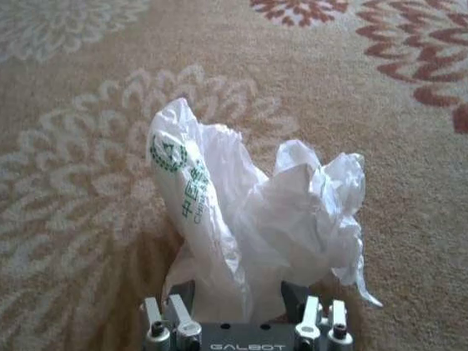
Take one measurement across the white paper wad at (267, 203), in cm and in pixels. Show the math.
True size ≈ 16.2 cm
Edge pixels: (169, 215), (364, 193)
Size in pixels = √((364 - 169)² + (215 - 193)²) = 196 px
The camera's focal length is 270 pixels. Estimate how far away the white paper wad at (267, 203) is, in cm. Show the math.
Distance = focal length × true size / size in pixels = 270 × 16.2 / 196 = 22.3 cm
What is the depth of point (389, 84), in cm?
41.3
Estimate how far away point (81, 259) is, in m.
0.281
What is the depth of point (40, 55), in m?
0.540
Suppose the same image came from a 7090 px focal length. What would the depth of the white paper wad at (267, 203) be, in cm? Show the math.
Distance = focal length × true size / size in pixels = 7090 × 16.2 / 196 = 586.0 cm
